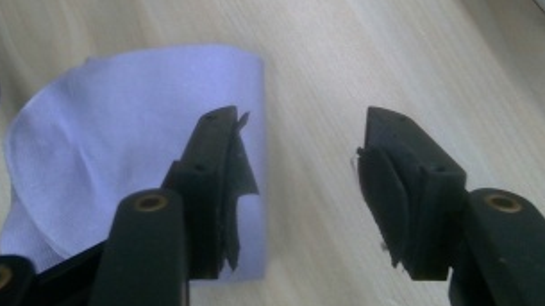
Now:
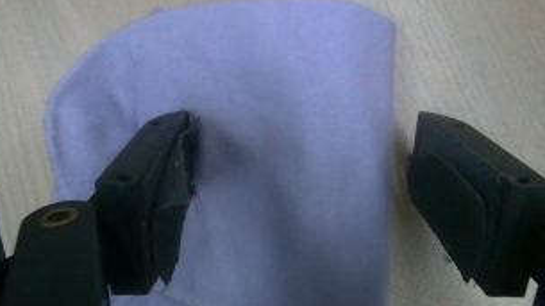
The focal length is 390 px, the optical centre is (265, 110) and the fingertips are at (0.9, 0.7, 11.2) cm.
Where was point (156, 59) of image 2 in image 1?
[90, 95]
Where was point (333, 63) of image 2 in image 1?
[215, 88]
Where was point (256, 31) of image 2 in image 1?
[165, 70]
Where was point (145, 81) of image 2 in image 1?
[82, 112]
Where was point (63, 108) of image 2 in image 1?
[18, 134]
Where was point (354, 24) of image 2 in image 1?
[230, 60]
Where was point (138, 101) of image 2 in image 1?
[78, 128]
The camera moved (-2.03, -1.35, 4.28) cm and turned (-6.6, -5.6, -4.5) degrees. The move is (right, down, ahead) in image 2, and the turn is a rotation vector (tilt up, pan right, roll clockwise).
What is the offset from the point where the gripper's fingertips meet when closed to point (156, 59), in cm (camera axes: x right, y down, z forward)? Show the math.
Match in image 1: (90, 95)
Lens distortion: small
With the camera's turn undone = (90, 95) rotated by (6.6, 5.6, 4.5) degrees = (135, 39)
Parallax in x = 135 - 156 = -21 px
Pixels from centre = 135 - 265 = -130 px
Depth = (focal length * move right - pixels from centre * move ahead) / parallax = (390 * (-2.03) - (-130) * 4.28) / (-21) = (-791.7 - (-556.4)) / (-21) = -235.3 / (-21) = 11.2 cm
Right of the camera = (x - centre x) * depth / focal length = (156 - 265) * 11.2 / 390 = -3.1 cm
Down from the camera = (y - centre y) * depth / focal length = (59 - 110) * 11.2 / 390 = -1.5 cm
From the fingertips = (right, down, depth) - fingertips = (-3.1, -1.5, 11.2) - (0.9, 0.7, 11.2) = (-4.0, -2.2, 0.0) cm
Between the fingers? no
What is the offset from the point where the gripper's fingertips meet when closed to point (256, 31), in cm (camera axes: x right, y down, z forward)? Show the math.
Match in image 1: (165, 70)
Lens distortion: small
With the camera's turn undone = (165, 70) rotated by (6.6, 5.6, 4.5) degrees = (208, 19)
Parallax in x = 208 - 256 = -48 px
Pixels from centre = 208 - 265 = -57 px
Depth = (focal length * move right - pixels from centre * move ahead) / parallax = (390 * (-2.03) - (-57) * 4.28) / (-48) = (-791.7 - (-243.96)) / (-48) = -547.74 / (-48) = 11.4 cm
Right of the camera = (x - centre x) * depth / focal length = (256 - 265) * 11.4 / 390 = -0.3 cm
Down from the camera = (y - centre y) * depth / focal length = (31 - 110) * 11.4 / 390 = -2.3 cm
From the fingertips = (right, down, depth) - fingertips = (-0.3, -2.3, 11.4) - (0.9, 0.7, 11.2) = (-1.2, -3.0, 0.2) cm
Between the fingers? no
